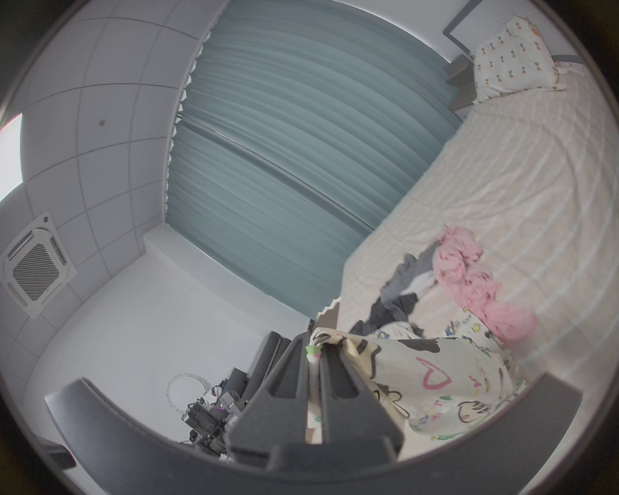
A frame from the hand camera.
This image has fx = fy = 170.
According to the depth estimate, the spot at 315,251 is 1.81 m from the camera.
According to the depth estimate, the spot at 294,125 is 1.21 m from the camera.
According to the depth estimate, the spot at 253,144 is 1.37 m from the camera.
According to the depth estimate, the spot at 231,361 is 1.78 m from the camera.
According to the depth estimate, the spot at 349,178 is 1.34 m from the camera.
